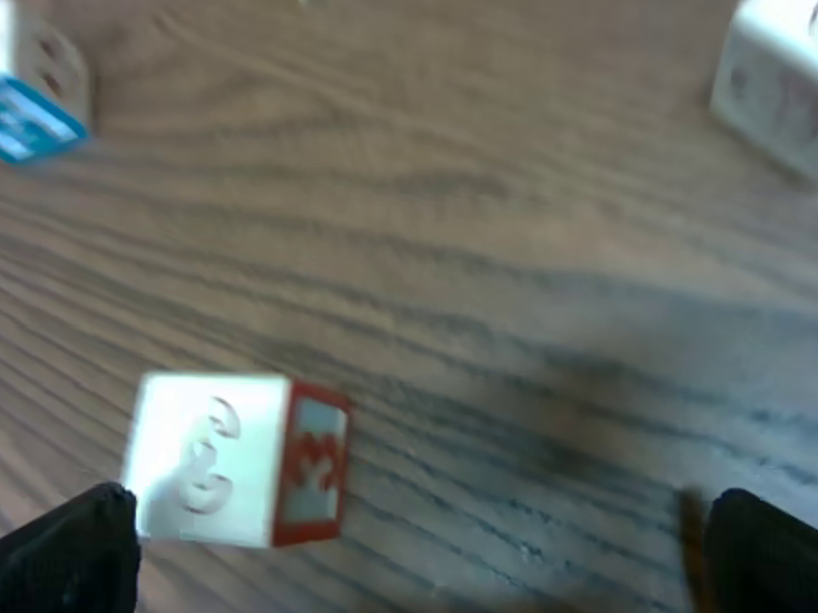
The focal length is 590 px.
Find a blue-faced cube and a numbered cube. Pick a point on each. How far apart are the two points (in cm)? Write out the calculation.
Blue-faced cube: pixel (2, 75), depth ≈ 15.4 cm
Numbered cube: pixel (233, 476), depth ≈ 10.1 cm
Offset in the image plane ≈ 12.0 cm
Depth offset = 15.4 − 10.1 = 5.3 cm
Total distance = √(offset in the image plane² + depth offset²) = √(12.0² + 5.3²) = 13.1 cm
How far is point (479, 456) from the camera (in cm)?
12.2
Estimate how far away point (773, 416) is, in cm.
11.0
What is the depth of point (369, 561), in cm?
12.1
